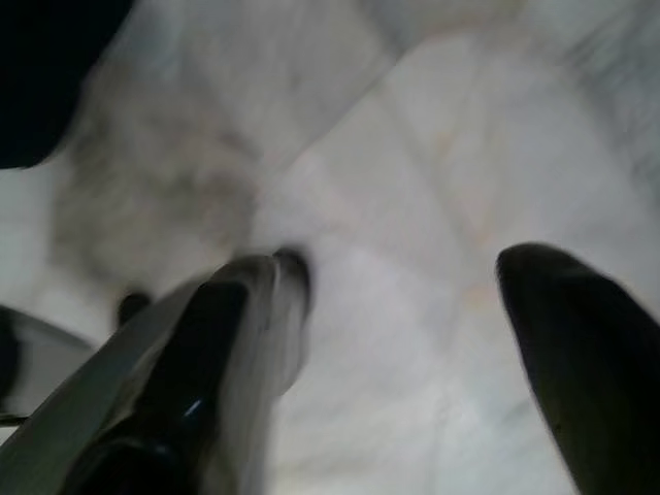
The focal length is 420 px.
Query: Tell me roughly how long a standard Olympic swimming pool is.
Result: A standard Olympic swimming pool is 50 metres long.
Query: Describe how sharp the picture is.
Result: Very blurry
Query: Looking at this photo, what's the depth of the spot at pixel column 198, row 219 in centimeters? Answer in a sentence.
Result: It's 57.4 cm away.
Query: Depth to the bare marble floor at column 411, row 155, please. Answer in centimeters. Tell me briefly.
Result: About 54.5 cm from the camera.
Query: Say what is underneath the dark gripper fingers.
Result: A pale, marble-like floor
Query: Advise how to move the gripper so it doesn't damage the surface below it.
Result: Lower it slowly and avoid dragging the hard tips, which could scratch the surface.
